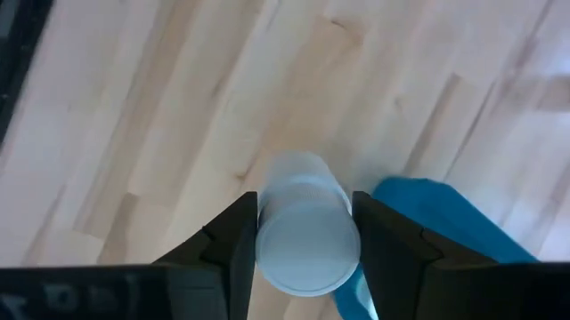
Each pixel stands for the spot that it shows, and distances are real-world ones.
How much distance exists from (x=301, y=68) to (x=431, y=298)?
21.6 cm

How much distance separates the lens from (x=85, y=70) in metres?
0.225

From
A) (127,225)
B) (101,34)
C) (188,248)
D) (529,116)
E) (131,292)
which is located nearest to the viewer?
(131,292)

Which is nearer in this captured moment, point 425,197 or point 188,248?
point 188,248

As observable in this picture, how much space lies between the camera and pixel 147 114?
236 millimetres

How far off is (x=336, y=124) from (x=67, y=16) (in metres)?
0.228

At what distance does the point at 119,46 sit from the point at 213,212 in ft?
0.504

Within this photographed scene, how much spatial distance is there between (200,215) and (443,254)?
22.2 centimetres

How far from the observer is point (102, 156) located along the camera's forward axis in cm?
23.6

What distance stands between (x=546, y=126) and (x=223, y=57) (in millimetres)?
318

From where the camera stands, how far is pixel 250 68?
0.241 metres

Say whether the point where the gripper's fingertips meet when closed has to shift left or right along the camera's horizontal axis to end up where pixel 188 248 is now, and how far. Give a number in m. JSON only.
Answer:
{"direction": "left", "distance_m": 0.031}

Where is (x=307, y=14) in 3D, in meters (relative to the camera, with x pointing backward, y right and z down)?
(-0.239, 0.021, -0.119)

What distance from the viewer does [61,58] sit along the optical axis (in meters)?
0.221

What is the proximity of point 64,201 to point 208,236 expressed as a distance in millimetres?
235

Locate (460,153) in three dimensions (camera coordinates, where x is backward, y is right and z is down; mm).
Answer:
(-277, 171, -5)

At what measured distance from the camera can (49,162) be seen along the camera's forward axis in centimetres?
23.2

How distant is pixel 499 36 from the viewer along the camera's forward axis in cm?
26.3

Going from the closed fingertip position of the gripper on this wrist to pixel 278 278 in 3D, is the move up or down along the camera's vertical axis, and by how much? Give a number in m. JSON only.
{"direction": "down", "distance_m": 0.020}

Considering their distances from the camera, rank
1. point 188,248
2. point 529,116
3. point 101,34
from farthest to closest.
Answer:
point 529,116
point 101,34
point 188,248

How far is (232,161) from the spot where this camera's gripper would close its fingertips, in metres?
0.152

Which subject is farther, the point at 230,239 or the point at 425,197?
the point at 425,197

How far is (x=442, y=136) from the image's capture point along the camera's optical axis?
272mm

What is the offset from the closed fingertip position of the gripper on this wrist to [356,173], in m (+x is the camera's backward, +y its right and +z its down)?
(-0.158, 0.058, -0.004)

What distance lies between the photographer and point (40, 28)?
21.6 centimetres

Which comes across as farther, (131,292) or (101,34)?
(101,34)

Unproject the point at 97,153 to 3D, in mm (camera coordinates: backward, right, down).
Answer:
(-235, -151, -4)
